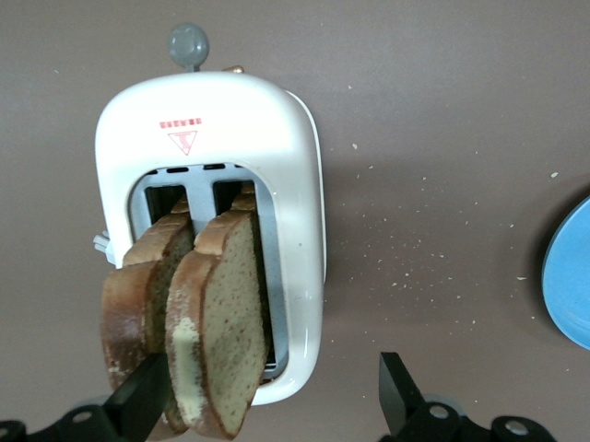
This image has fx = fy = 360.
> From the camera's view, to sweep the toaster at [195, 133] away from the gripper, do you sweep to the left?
yes
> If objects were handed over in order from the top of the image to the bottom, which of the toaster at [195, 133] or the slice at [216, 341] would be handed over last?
the slice
